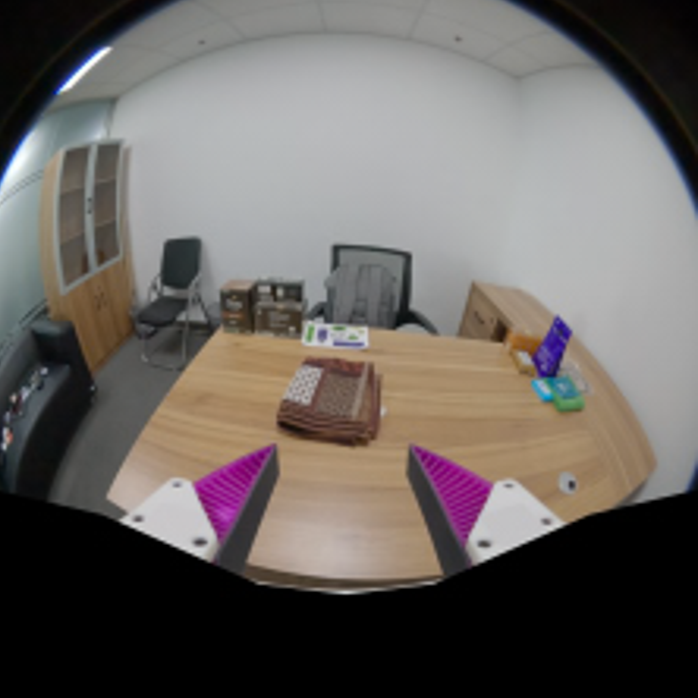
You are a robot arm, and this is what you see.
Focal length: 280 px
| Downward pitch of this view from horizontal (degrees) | 33° |
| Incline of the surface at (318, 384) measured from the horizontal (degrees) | 8° |
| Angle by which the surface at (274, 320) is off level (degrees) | 87° |
